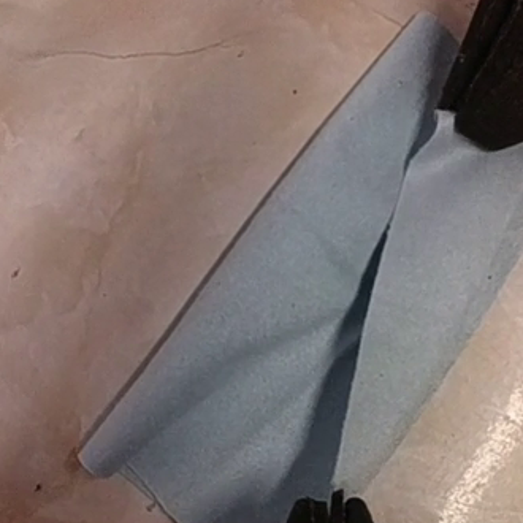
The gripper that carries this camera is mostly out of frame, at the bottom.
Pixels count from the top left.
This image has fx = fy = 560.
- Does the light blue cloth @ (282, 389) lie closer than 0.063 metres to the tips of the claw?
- Yes.
